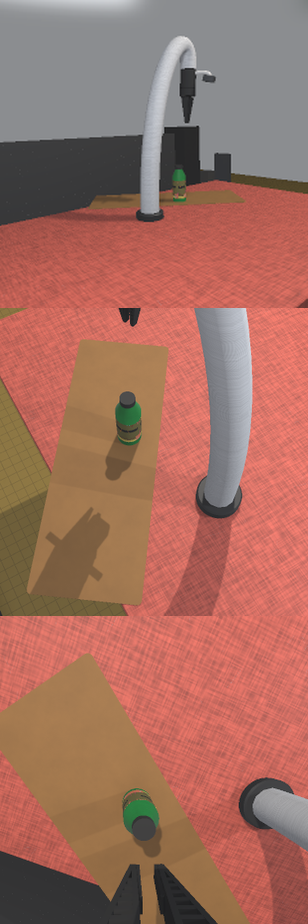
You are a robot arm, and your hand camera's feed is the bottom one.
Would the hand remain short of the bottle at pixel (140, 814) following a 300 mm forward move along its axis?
no
